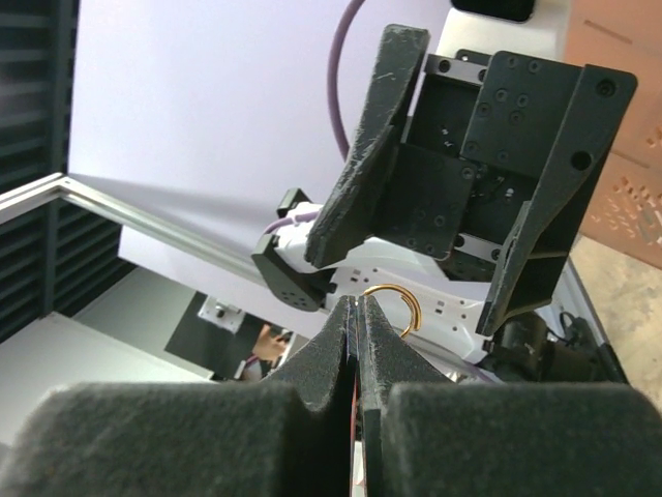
camera to the spot at 278,66 distance pls
Answer: 29.0 inches
By how much does the camera's distance to the spot at 644,175 exceed its distance to the spot at 354,184?
Answer: 8.3 inches
Check which of the spot at 435,36 and the spot at 149,293 is farther from the camera.
Answer: the spot at 149,293
distance camera the spot at 57,305
Answer: 138.9 inches
